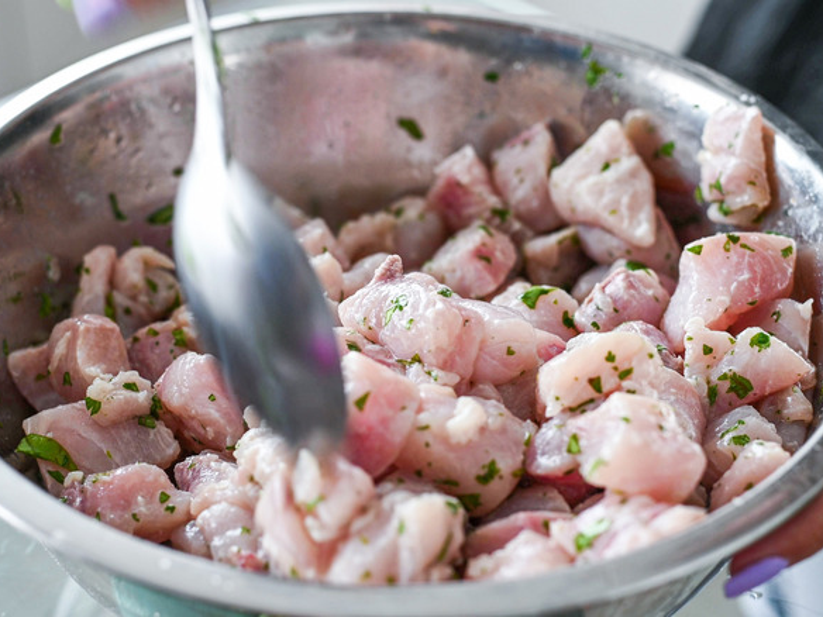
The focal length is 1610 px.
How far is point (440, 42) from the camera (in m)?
0.48
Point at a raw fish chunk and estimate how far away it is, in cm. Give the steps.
Position in the image: (99, 443)
Opposite edges: (26, 438), (179, 447)
Size in pixels = sqrt((179 - 26)**2 + (447 - 438)**2) = 153 px
Actual size ~ 3.8 cm
Distance from the camera = focal length * actual size / size in pixels = 1610 * 3.8 / 153 = 40.0 cm
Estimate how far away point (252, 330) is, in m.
0.34
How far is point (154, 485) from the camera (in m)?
0.38
